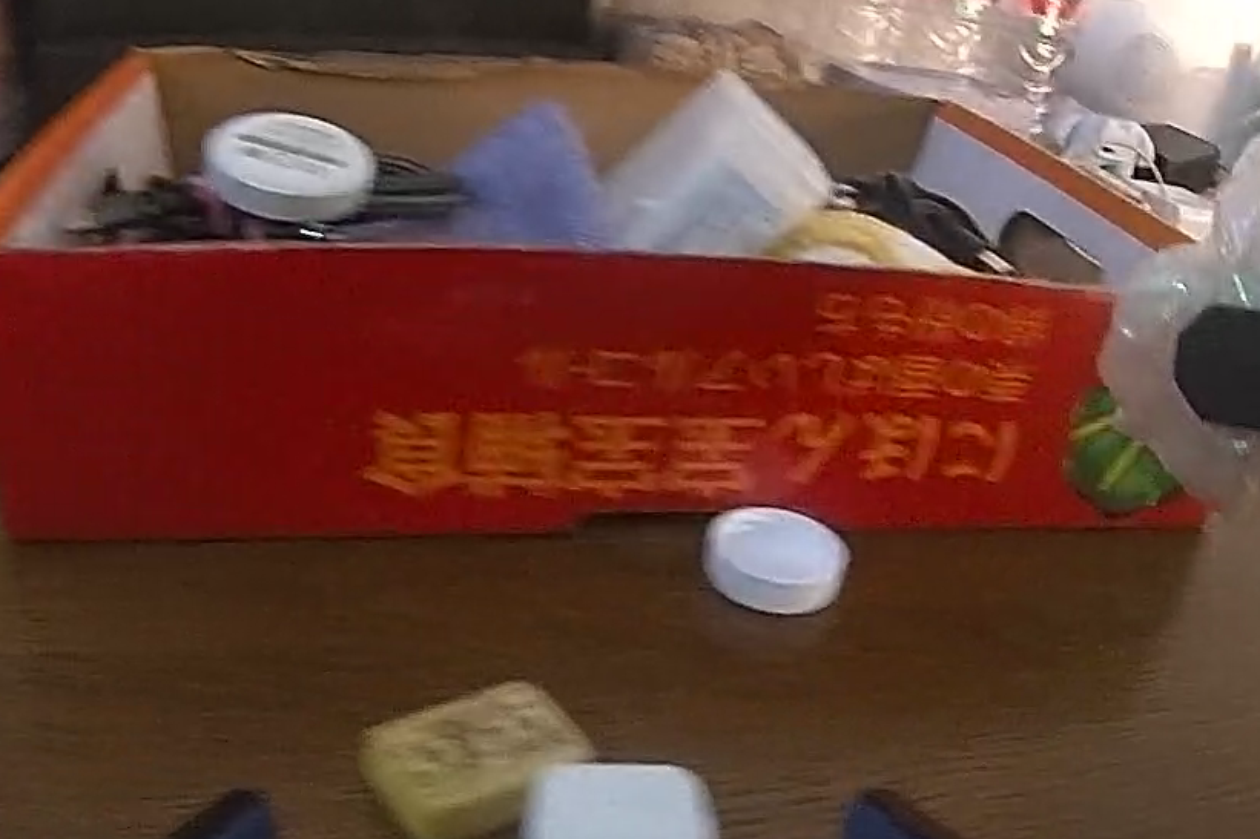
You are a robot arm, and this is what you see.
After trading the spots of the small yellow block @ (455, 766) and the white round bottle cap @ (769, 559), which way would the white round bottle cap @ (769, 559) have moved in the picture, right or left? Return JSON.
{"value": "left"}
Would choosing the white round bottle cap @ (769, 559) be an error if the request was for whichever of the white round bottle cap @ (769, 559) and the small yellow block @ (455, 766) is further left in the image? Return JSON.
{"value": "yes"}
